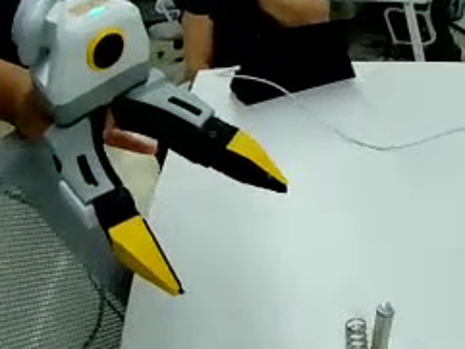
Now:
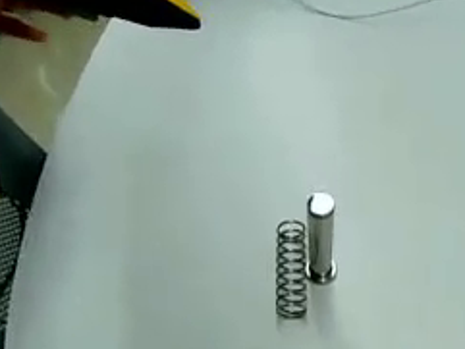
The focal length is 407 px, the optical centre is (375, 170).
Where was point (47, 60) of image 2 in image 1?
hidden
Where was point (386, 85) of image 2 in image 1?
[417, 211]
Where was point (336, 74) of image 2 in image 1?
[377, 202]
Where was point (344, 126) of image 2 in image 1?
[387, 246]
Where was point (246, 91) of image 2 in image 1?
[306, 216]
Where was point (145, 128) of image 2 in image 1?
[226, 242]
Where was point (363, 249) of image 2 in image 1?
[407, 339]
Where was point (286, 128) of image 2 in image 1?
[342, 248]
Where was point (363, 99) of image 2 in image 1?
[400, 223]
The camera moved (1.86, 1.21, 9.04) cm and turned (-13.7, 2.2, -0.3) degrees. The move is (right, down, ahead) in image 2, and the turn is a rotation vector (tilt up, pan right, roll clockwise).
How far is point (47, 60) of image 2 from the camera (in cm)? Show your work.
In image 1: hidden, so can't triangulate
Depth ≈ 169.0 cm
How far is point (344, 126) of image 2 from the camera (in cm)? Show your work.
In image 1: (387, 246)
Lens distortion: small
With the camera's turn undone = (387, 246) rotated by (13.7, -2.2, 0.3) degrees = (371, 148)
Disparity in x = 371 - 344 = 27 px
Pixels from centre = 371 - 375 = -4 px
Depth = (focal length × move right - pixels from centre × move ahead) / disparity = (407 × 1.86 - (-4) × 9.04) / 27 = (757.02 - (-36.16)) / 27 = 793.18 / 27 = 29.4 cm
